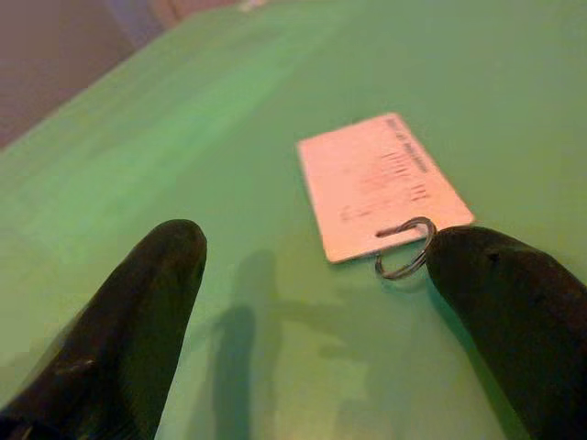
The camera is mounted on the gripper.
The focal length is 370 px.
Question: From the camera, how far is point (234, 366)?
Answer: 127 millimeters

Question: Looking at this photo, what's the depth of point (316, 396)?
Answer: 112 millimeters

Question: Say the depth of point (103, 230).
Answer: 208 millimeters

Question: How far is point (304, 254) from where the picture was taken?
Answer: 149 millimeters

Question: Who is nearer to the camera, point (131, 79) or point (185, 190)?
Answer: Point (185, 190)

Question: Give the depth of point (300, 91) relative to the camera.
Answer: 249 millimeters

